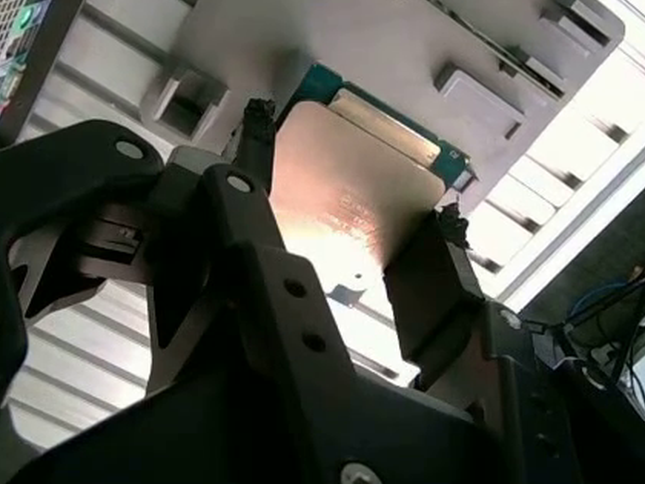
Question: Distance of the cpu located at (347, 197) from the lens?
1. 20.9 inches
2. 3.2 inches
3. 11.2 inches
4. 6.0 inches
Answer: 4.

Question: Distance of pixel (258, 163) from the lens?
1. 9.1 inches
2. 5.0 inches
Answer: 2.

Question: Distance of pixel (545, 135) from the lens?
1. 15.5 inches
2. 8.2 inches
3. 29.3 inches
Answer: 1.

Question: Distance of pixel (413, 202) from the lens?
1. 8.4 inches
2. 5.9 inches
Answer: 2.

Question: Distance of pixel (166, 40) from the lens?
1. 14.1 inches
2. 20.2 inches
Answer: 1.

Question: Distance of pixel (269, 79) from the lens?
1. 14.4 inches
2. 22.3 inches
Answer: 1.

